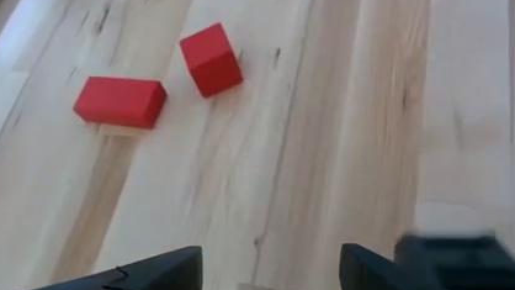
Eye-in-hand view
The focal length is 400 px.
Operator: A person facing the same way as the camera: which side of the longer bar seen at x=120, y=101 is the short cube seen at x=210, y=58 on for them, left or right?
Robot: right
Operator: If this camera image were flipped horizontally once, which side of the longer bar seen at x=120, y=101 would the short cube seen at x=210, y=58 be on: right or left?
Robot: left
